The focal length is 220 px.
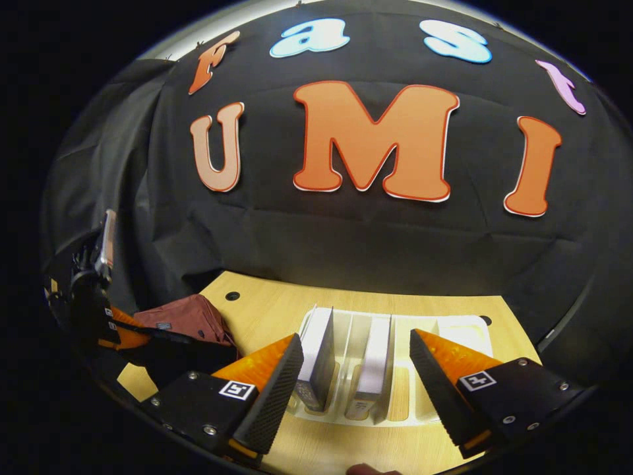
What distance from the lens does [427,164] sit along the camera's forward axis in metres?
0.375

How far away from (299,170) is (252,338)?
50.1 cm

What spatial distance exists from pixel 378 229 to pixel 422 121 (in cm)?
30.6

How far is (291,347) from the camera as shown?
127 millimetres

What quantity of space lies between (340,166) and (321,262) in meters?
0.325

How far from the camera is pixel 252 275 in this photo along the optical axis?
0.800 meters

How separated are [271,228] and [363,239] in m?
0.266

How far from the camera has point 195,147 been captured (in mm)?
562

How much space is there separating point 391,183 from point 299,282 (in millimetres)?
486

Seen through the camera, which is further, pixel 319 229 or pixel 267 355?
pixel 319 229

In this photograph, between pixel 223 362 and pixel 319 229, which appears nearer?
pixel 223 362

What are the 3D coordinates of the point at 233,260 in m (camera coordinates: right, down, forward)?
(-0.323, 0.096, 0.778)

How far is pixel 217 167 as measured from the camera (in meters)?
0.577

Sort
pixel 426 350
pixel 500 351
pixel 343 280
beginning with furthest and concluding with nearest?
pixel 343 280, pixel 500 351, pixel 426 350

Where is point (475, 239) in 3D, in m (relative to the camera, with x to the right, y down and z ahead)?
(0.398, 0.003, 0.432)

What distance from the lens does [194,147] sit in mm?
564

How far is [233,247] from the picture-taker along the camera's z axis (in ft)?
2.403

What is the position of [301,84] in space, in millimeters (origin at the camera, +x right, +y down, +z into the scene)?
(-53, -404, 379)

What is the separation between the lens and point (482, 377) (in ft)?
0.167

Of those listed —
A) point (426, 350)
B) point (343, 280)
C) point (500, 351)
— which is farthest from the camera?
point (343, 280)

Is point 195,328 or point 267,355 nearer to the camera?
point 267,355

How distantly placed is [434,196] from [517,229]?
0.271 m

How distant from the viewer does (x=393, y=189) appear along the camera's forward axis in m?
0.431
